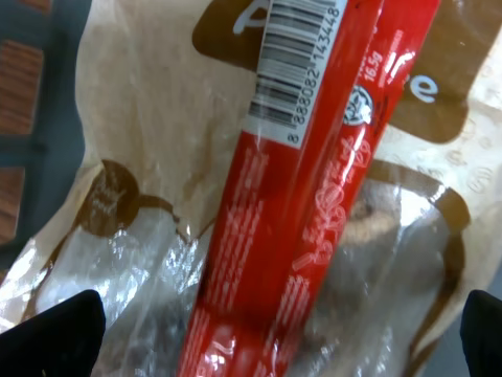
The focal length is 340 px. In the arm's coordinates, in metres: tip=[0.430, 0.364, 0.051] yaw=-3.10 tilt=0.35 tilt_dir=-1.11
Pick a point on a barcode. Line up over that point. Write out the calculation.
Barcode: pixel (304, 20)
Going straight down, the gripper lands at: (273, 309)
Error right in the picture ≈ 0.008 m
Error up in the picture ≈ 0.073 m
Picture right, in the arm's axes = (cos(yaw), sin(yaw)) = (cos(-3.10), sin(-3.10)) = (-0.999, -0.042)
Picture up, in the arm's axes = (-sin(yaw), cos(yaw)) = (0.042, -0.999)
Move = error right · picture right + error up · picture up = 0.008 · (-0.999, -0.042) + 0.073 · (0.042, -0.999) = (-0.005, -0.073) m
New position = tip + move = (0.430, 0.364) + (-0.005, -0.073) = (0.425, 0.291) m
Distance to move = √((-0.005)² + (-0.073)²) = 0.073 m
Lined up before moving (within 0.02 m)? 0.073 ≥ 0.02, so no
